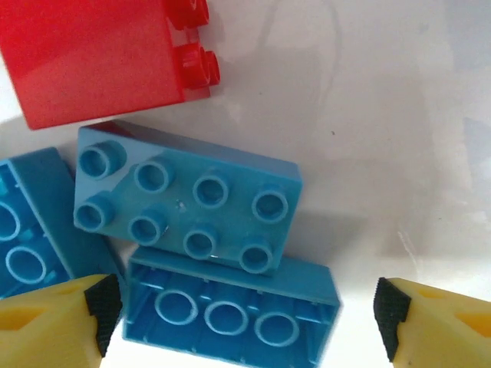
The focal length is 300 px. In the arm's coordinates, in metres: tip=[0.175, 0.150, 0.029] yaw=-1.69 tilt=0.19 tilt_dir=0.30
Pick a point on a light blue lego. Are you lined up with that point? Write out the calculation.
Light blue lego: at (200, 199)
Spot straight below the gripper: (248, 291)
Gap right in the picture ≈ -0.013 m
Gap up in the picture ≈ 0.032 m
Picture right, in the arm's axes = (cos(yaw), sin(yaw)) = (cos(-1.69), sin(-1.69)) = (-0.119, -0.993)
Picture up, in the arm's axes = (-sin(yaw), cos(yaw)) = (0.993, -0.119)
Move = gap right * picture right + gap up * picture up = -0.013 * (-0.119, -0.993) + 0.032 * (0.993, -0.119) = (0.033, 0.009) m
New position = tip + move = (0.175, 0.150) + (0.033, 0.009) = (0.208, 0.159) m
Distance to move = sqrt(0.033^2 + 0.009^2) = 0.034 m
Lined up (within 0.02 m)? 0.034 >= 0.02, so no
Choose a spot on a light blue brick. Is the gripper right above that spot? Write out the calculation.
Light blue brick: at (44, 252)
Spot straight below the gripper: (248, 291)
Gap right in the picture ≈ -0.063 m
Gap up in the picture ≈ 0.013 m
Picture right, in the arm's axes = (cos(yaw), sin(yaw)) = (cos(-1.69), sin(-1.69)) = (-0.119, -0.993)
Picture up, in the arm's axes = (-sin(yaw), cos(yaw)) = (0.993, -0.119)
Move = gap right * picture right + gap up * picture up = -0.063 * (-0.119, -0.993) + 0.013 * (0.993, -0.119) = (0.020, 0.061) m
New position = tip + move = (0.175, 0.150) + (0.020, 0.061) = (0.195, 0.211) m
Distance to move = sqrt(0.020^2 + 0.061^2) = 0.064 m
Lined up (within 0.02 m)? 0.064 >= 0.02, so no
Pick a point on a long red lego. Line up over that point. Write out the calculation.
Long red lego: at (86, 59)
Spot straight below the gripper: (248, 291)
Gap right in the picture ≈ -0.035 m
Gap up in the picture ≈ 0.066 m
Picture right, in the arm's axes = (cos(yaw), sin(yaw)) = (cos(-1.69), sin(-1.69)) = (-0.119, -0.993)
Picture up, in the arm's axes = (-sin(yaw), cos(yaw)) = (0.993, -0.119)
Move = gap right * picture right + gap up * picture up = -0.035 * (-0.119, -0.993) + 0.066 * (0.993, -0.119) = (0.070, 0.027) m
New position = tip + move = (0.175, 0.150) + (0.070, 0.027) = (0.245, 0.177) m
Distance to move = sqrt(0.070^2 + 0.027^2) = 0.075 m
Lined up already (within 0.02 m)? 0.075 >= 0.02, so no
